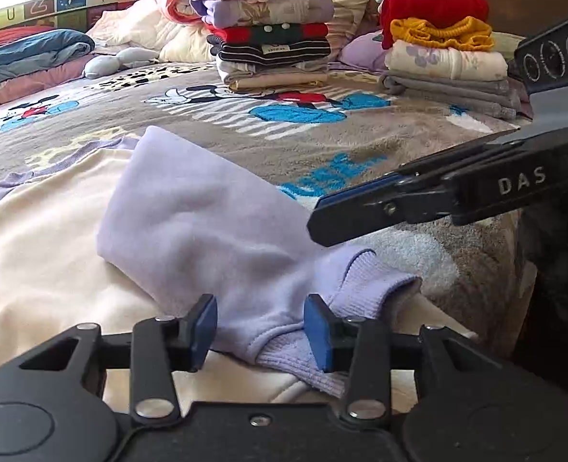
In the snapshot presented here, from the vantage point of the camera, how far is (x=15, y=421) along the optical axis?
4.5 centimetres

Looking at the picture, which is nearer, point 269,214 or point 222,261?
point 222,261

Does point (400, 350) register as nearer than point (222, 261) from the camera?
Yes

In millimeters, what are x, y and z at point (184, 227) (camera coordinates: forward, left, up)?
(205, 58, 2)

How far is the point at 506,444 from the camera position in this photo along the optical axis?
4.5cm

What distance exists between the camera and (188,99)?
0.55 meters

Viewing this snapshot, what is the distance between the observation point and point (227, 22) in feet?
1.67

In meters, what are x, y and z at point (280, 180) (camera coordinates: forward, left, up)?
(0.293, 0.003, 0.042)

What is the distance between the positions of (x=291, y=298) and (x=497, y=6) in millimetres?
1092

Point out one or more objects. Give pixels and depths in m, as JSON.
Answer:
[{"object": "blanket", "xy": [260, 137], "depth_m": 0.378}, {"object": "lilac sleeve", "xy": [202, 219], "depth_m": 0.215}]

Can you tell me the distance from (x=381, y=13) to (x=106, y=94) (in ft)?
1.97

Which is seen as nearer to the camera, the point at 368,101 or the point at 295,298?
the point at 295,298

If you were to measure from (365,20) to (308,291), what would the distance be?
101.4 cm

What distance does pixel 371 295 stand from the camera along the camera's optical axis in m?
0.15

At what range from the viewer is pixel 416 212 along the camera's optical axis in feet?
0.44

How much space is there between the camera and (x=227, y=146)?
362 mm

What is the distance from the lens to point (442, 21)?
0.50 metres

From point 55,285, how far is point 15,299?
26 millimetres
